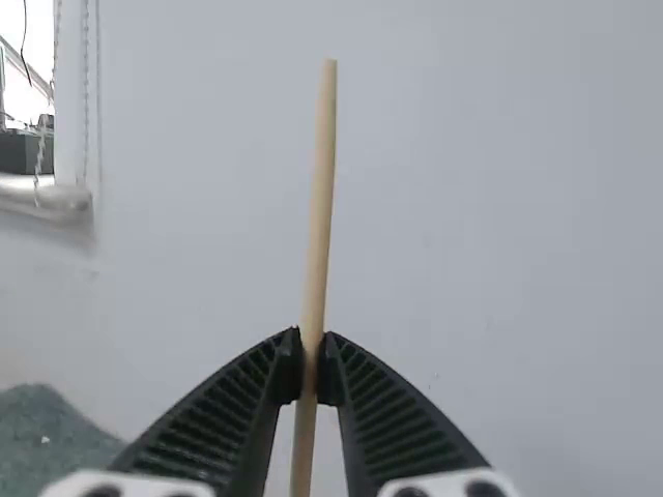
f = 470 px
I'd like to know which is nearer the camera: the point at (473, 208) or the point at (26, 425).
the point at (473, 208)
What's the camera's distance to the point at (349, 159), in inches?
around 13.1 inches
The point at (270, 37) — depth, in inches?
around 13.4 inches
The point at (399, 156) is how far from the camera, in inches?
around 12.5 inches
camera to the point at (468, 368) distance pls
I need it in inches.
around 12.9 inches
